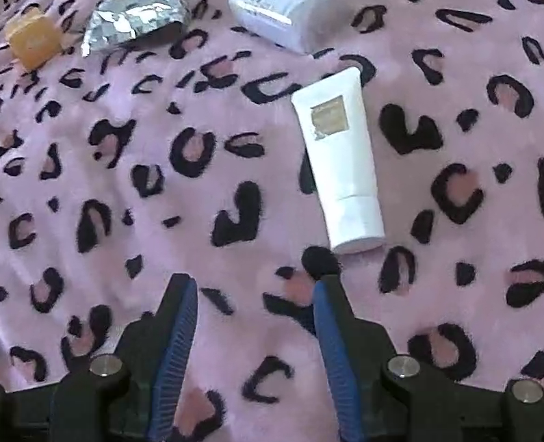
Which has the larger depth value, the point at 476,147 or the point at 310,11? the point at 310,11
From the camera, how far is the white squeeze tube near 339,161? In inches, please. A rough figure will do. about 9 inches
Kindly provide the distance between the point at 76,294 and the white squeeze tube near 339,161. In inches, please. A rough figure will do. about 7 inches
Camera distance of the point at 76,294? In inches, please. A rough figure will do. about 10 inches
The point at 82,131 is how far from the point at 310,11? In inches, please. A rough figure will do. about 8 inches
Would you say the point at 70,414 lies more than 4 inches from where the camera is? no
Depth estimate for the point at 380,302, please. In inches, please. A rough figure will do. about 8 inches
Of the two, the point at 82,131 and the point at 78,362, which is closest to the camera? the point at 78,362
